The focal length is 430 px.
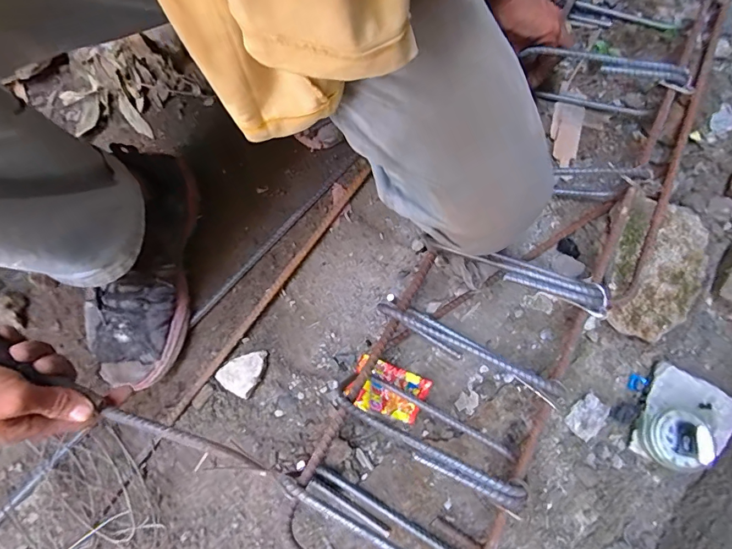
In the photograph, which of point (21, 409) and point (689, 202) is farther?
point (689, 202)

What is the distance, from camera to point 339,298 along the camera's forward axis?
21.75 inches

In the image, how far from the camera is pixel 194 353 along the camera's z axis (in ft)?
1.808

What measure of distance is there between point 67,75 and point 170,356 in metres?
0.455

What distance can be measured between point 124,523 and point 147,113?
51.9 centimetres

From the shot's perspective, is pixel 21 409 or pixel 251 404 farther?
pixel 251 404

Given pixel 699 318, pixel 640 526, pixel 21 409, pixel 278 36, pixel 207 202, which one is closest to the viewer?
pixel 278 36

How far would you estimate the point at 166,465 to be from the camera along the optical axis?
1.664 ft

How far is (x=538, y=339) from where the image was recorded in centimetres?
50.8

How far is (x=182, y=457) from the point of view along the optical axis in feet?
1.676

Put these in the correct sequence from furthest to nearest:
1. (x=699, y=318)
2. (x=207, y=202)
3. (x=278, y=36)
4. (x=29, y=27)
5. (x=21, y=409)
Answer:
(x=207, y=202)
(x=699, y=318)
(x=21, y=409)
(x=29, y=27)
(x=278, y=36)

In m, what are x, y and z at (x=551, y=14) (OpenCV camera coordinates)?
(0.226, -0.316, 0.500)

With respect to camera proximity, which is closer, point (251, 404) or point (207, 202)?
point (251, 404)

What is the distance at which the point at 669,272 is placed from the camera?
1.537ft

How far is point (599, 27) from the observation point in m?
0.629

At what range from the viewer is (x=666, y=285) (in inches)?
18.36

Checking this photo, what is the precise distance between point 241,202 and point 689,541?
2.089 ft

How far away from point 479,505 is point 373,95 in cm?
42.4

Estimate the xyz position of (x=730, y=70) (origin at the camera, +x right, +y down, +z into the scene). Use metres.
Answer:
(0.534, -0.300, 0.580)

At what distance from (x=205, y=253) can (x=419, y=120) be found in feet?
1.186

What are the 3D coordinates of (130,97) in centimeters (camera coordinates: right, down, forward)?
(-32.7, -24.8, 63.4)

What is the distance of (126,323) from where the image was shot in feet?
1.665

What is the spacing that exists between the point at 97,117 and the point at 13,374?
0.409 m
